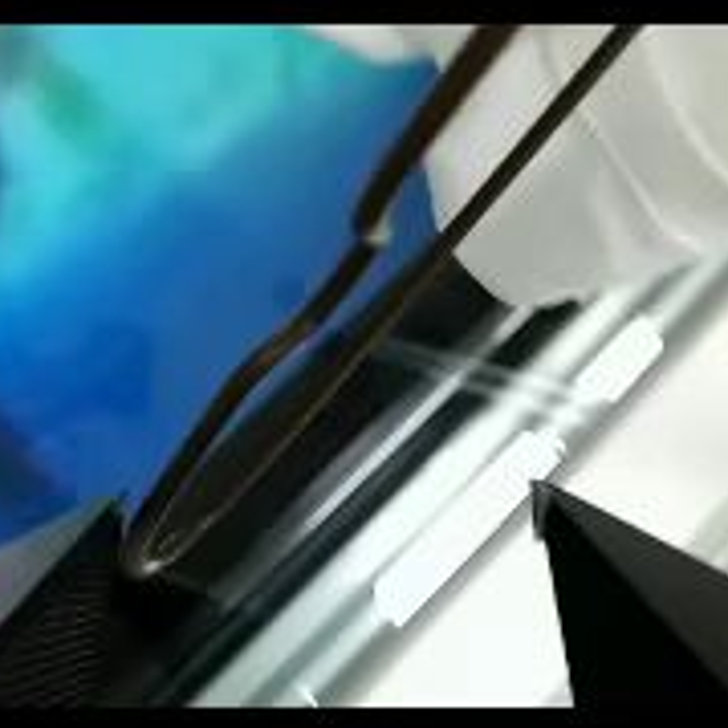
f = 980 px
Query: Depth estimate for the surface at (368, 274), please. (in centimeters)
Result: about 34.8 centimeters
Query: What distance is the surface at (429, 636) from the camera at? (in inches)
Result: about 14.4 inches
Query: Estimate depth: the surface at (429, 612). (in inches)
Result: about 14.4 inches
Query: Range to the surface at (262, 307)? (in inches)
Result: about 13.2 inches
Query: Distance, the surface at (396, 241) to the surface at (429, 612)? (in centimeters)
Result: about 13.8 centimeters
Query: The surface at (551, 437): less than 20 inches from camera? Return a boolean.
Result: true
